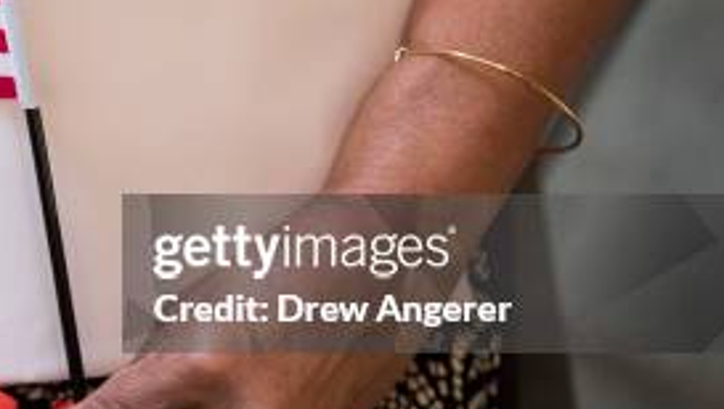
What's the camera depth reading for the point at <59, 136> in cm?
I'd say 82.5 cm.
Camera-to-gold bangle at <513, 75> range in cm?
Maybe 84.7 cm.
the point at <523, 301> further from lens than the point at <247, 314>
yep
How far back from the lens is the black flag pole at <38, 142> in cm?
Maybe 81.9 cm.
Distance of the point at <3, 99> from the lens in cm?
82.4 cm.
